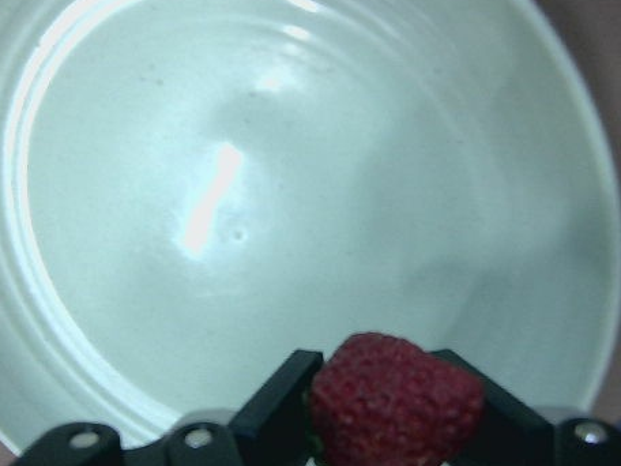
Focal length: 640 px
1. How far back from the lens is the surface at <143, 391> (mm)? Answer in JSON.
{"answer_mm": 211}
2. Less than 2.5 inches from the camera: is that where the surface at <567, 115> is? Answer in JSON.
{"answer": false}
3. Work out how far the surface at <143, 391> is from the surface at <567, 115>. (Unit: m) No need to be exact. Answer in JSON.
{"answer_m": 0.15}
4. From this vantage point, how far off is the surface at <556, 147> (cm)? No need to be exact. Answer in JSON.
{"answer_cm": 14}
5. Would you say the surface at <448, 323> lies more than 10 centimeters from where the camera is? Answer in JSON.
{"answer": true}
